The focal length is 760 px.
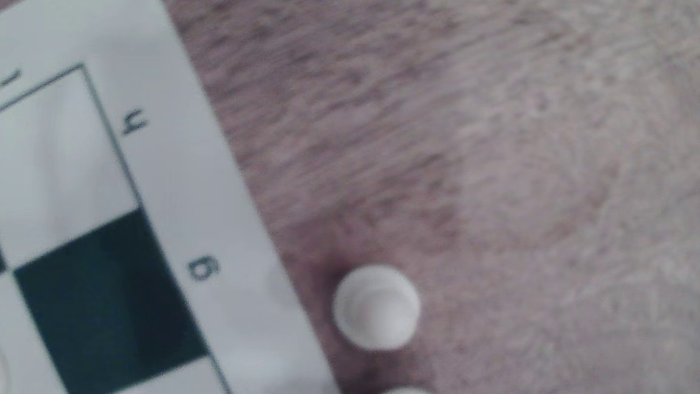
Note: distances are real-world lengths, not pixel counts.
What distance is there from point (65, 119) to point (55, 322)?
48mm

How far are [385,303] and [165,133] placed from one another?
61 mm

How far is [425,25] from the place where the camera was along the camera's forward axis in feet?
0.551

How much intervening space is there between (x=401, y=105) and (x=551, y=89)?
36 millimetres

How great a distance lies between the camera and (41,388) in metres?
0.162

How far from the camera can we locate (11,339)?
161mm

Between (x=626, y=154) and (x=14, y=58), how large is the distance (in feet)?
0.489

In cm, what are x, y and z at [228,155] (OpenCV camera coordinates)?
(-2.7, -0.9, 16.5)

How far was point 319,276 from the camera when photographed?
16.6 cm

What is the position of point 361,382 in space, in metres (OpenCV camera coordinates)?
(0.003, 0.042, 0.167)

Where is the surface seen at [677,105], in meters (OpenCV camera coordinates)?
(0.083, -0.025, 0.172)

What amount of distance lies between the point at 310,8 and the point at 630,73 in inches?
3.12

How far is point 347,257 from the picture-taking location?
0.547 feet

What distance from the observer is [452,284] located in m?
0.168

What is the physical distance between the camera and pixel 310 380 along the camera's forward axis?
0.543 ft

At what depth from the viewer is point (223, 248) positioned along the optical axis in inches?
6.47

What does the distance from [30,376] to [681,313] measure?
16.1 centimetres

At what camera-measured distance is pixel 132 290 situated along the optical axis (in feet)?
0.535
